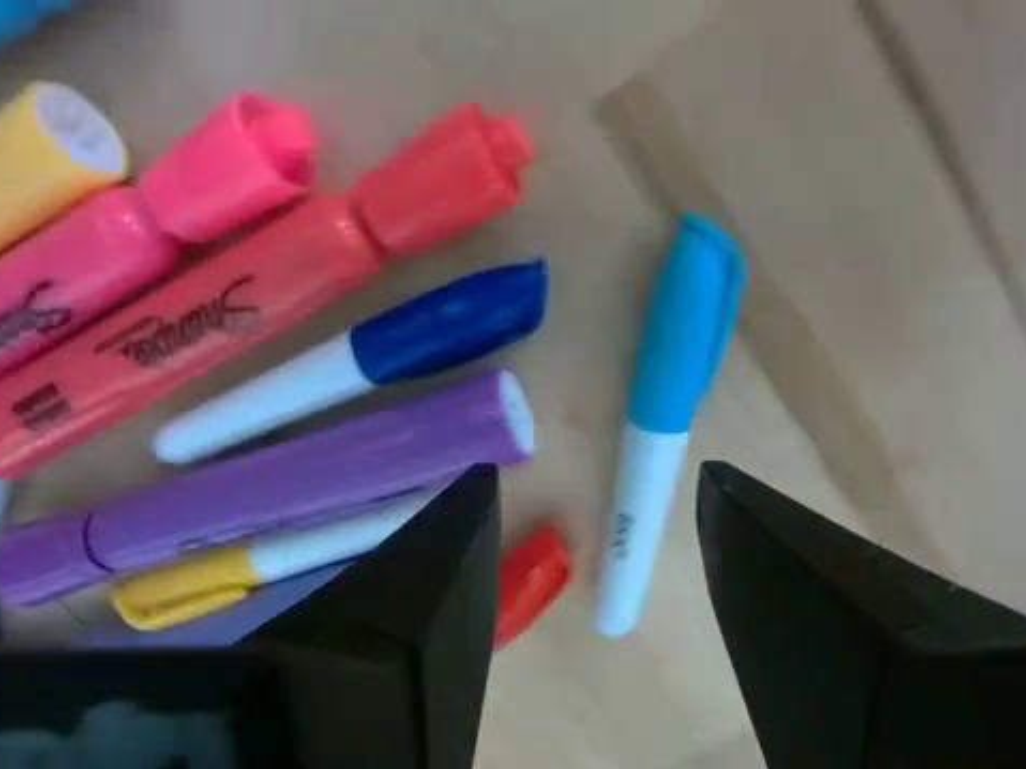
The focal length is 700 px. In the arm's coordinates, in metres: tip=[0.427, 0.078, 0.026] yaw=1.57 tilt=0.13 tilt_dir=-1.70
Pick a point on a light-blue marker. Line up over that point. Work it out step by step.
Light-blue marker: at (656, 429)
Where the gripper would land: (621, 439)
Offset right in the image ~ 0.007 m
Offset up in the image ~ 0.003 m
Image right, in the arm's axes = (cos(yaw), sin(yaw)) = (cos(1.57), sin(1.57)) = (0.001, 1.000)
Image up, in the arm's axes = (-sin(yaw), cos(yaw)) = (-1.000, 0.001)
Move = offset right * image right + offset up * image up = 0.007 * (0.001, 1.000) + 0.003 * (-1.000, 0.001) = (-0.003, 0.007) m
New position = tip + move = (0.427, 0.078) + (-0.003, 0.007) = (0.424, 0.085) m
Distance to move = sqrt((-0.003)**2 + 0.007**2) = 0.008 m
Lined up before the move (within 0.02 m)? 0.008 < 0.02, so yes
